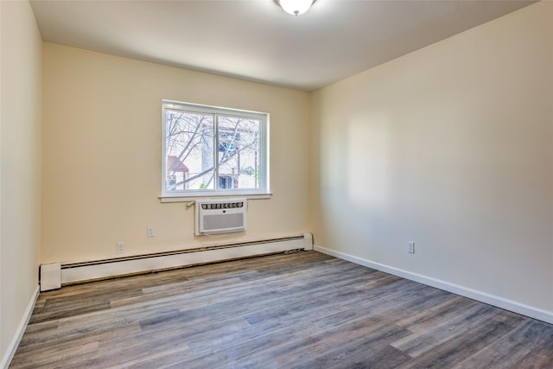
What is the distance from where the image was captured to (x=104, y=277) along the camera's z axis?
314cm

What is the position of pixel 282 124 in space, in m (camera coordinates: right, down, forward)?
(0.09, -0.88, 4.38)

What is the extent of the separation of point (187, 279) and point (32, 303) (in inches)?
49.6

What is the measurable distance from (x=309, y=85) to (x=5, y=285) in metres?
3.80

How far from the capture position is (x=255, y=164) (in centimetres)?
429

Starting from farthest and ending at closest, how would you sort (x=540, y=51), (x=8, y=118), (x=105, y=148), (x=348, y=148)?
(x=348, y=148)
(x=105, y=148)
(x=540, y=51)
(x=8, y=118)

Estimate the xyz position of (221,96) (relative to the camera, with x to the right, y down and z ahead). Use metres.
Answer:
(-0.70, -1.12, 3.86)

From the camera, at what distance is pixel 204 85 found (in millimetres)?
3732

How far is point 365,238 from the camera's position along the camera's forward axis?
369 centimetres

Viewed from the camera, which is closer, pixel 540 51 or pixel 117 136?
pixel 540 51

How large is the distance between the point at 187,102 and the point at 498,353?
11.8 feet

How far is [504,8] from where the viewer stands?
2297 millimetres

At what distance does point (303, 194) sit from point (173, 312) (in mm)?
2665

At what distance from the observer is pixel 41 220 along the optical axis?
9.47 ft

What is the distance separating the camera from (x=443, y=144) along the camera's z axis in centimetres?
287

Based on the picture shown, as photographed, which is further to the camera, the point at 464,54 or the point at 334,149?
the point at 334,149

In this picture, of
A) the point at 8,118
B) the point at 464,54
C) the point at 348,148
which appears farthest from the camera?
the point at 348,148

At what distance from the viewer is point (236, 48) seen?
303cm

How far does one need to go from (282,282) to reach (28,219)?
222 centimetres

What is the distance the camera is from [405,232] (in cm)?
322

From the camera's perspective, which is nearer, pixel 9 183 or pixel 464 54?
pixel 9 183

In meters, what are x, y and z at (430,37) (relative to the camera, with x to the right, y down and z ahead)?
(1.42, -1.35, 2.79)

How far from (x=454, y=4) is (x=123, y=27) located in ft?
8.77
